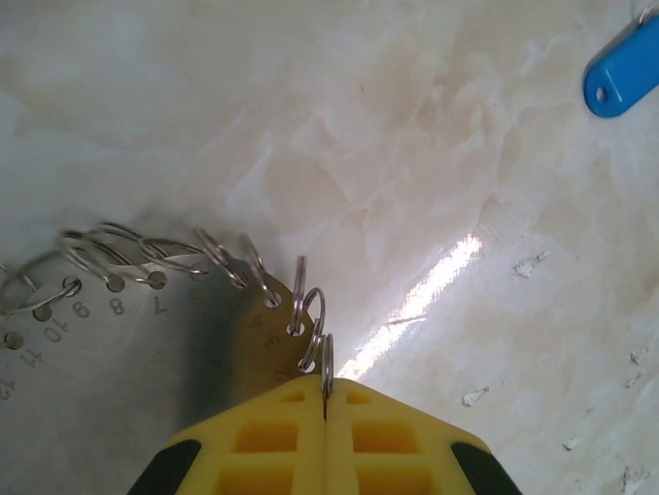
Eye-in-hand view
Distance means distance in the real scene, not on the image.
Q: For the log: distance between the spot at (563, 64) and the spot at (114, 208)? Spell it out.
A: Sixteen centimetres
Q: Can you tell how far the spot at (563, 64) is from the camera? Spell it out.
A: Fifteen centimetres
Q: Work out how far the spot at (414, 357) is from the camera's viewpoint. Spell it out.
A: Fourteen centimetres
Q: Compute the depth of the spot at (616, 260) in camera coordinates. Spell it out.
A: Sixteen centimetres
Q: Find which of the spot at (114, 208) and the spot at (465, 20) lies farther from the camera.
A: The spot at (465, 20)
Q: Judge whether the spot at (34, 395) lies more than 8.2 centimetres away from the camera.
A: Yes
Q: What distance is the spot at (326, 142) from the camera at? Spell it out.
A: Twelve centimetres
